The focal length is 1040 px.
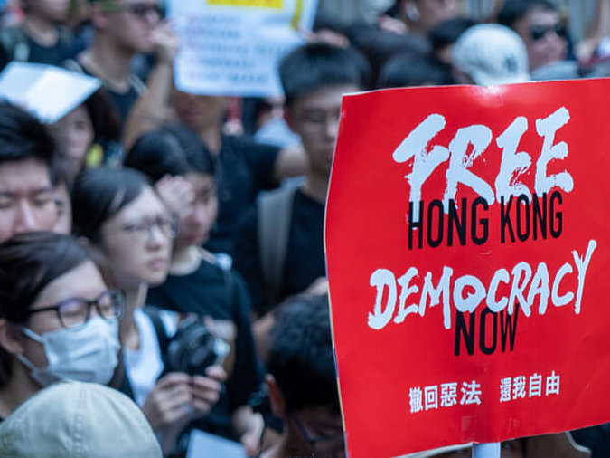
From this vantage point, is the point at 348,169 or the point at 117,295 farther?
the point at 117,295

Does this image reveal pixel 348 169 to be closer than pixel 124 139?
Yes

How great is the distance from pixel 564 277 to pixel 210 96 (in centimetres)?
373

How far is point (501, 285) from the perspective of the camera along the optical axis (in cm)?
208

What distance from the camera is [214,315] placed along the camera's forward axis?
404 centimetres

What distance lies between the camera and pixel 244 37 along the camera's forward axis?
5.60 metres

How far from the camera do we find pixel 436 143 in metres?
2.02

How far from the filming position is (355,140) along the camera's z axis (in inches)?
77.1

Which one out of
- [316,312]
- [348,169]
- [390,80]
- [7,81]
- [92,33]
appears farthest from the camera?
[92,33]

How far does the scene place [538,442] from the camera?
2.42 metres

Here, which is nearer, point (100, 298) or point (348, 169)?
point (348, 169)

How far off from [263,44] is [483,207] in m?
3.73

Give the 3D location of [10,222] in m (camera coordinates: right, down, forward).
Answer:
(-0.98, -0.02, 3.48)

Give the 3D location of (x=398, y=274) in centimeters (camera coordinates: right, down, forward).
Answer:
(18, 9, 201)

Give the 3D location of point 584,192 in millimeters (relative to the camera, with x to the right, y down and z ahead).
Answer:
(576, -75, 2139)

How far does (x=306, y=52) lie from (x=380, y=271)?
302 cm

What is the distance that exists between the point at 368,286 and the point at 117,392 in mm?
677

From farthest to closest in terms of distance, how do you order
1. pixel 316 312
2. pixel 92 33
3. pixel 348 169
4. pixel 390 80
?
pixel 92 33, pixel 390 80, pixel 316 312, pixel 348 169

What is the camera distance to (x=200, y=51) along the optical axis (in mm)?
5552

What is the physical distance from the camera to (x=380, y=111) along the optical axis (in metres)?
1.97

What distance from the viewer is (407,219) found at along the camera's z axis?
2.01m

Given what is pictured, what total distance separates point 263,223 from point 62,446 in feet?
7.56

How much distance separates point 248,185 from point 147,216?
148cm
